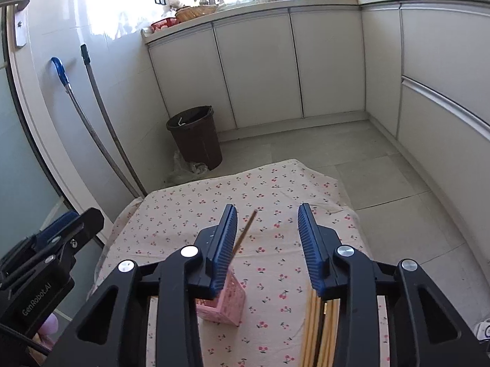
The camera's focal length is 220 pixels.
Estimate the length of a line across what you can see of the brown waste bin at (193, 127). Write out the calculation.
Physical span ≈ 21.2 cm
Edge pixels: (176, 143), (217, 135)
Span in pixels = √((217 − 176)² + (143 − 135)²) = 42 px
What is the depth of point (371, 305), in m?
0.05
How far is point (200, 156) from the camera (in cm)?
104.6
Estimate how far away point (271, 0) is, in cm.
118.4
